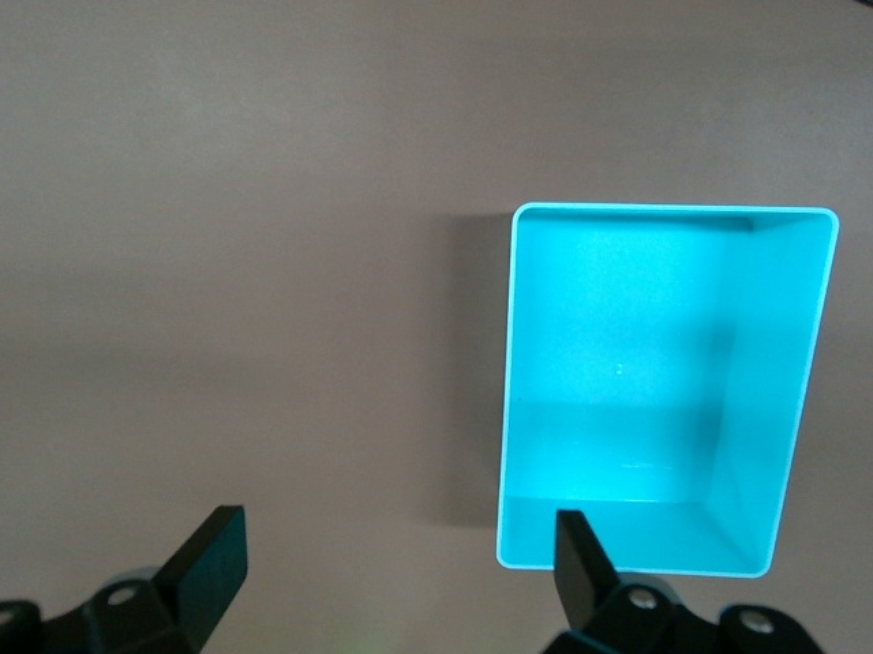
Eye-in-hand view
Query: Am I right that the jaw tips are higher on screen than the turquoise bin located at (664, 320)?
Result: nope
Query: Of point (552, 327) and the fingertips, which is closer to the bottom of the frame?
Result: the fingertips
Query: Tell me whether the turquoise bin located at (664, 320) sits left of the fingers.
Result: nope
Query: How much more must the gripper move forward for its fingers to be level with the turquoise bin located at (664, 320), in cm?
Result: 34.5
